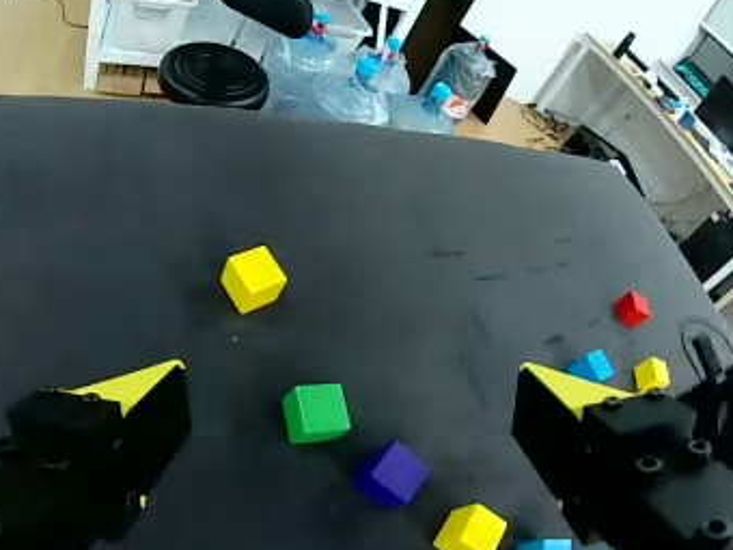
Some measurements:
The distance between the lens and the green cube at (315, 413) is 258mm.
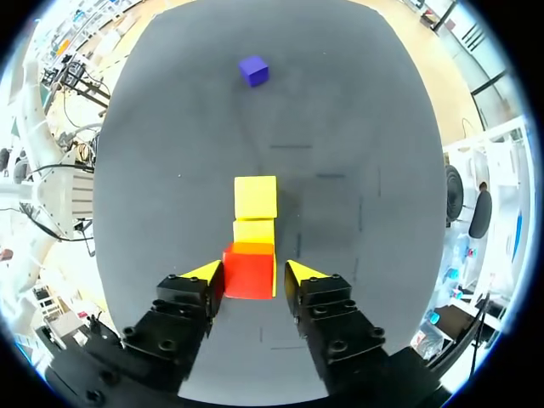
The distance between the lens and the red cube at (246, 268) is 99mm.
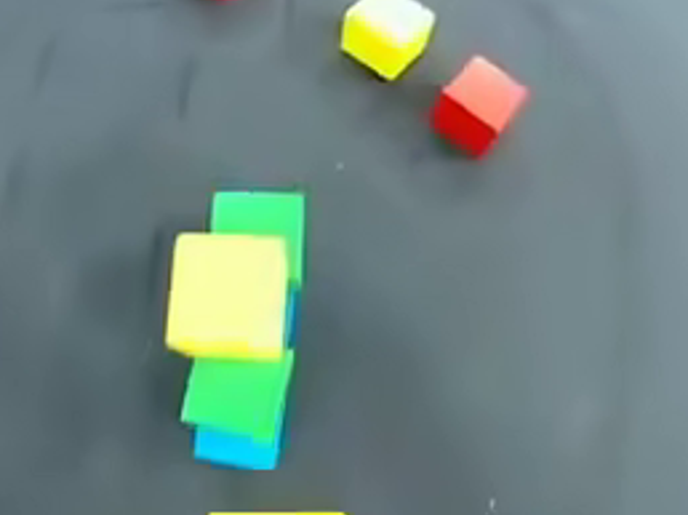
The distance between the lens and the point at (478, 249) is 251mm.
